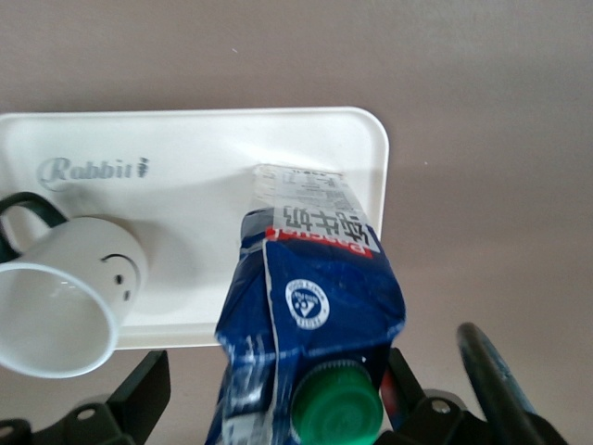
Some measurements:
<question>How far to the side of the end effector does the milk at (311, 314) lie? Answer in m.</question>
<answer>Right 0.015 metres</answer>
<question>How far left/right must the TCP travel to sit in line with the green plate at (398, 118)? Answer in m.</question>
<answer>I can't tell, because I don't see any green plate.</answer>
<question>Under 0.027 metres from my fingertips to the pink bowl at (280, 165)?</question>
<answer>I can't answer that: there isn't a pink bowl in the photo.</answer>
